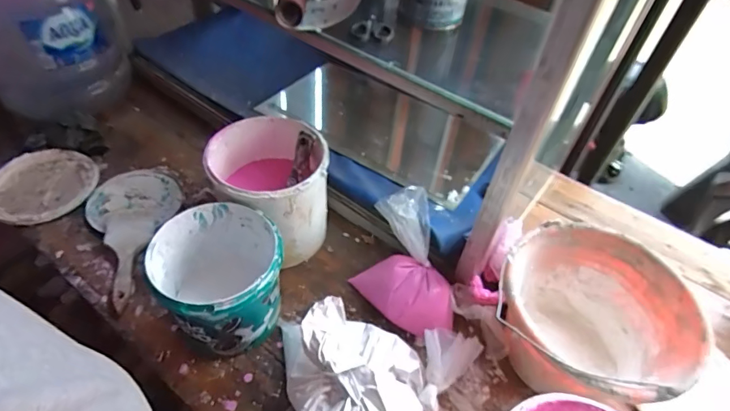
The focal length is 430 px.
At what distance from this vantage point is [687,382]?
1.595 feet

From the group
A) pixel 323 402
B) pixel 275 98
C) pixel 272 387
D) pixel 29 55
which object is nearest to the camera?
pixel 323 402

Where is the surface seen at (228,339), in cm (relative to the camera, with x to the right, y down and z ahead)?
(-18.7, 18.4, 59.2)

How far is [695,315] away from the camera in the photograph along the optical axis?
0.54 metres

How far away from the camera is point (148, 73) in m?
1.04

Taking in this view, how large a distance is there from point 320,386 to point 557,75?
452mm

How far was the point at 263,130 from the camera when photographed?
2.379ft

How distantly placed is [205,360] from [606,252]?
0.60 metres

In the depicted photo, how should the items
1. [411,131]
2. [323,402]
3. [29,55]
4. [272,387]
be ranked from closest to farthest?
[323,402] → [272,387] → [29,55] → [411,131]

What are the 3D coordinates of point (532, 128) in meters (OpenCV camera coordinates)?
(0.179, -0.082, 0.460)

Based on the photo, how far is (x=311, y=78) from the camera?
4.032ft

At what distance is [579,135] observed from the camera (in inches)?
50.00

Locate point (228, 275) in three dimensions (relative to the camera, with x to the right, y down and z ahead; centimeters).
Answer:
(-21.2, 10.9, 67.4)

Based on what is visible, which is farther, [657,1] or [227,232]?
[657,1]

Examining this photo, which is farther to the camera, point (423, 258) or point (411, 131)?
point (411, 131)

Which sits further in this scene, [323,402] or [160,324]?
[160,324]

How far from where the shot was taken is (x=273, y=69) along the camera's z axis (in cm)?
127.1

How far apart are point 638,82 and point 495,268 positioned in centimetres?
62.7

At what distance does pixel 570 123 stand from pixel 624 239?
711mm

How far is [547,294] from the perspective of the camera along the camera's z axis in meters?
0.71

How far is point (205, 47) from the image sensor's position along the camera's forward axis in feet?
4.27

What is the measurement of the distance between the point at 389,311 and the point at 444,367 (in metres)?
0.13

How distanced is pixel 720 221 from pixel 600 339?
1356mm
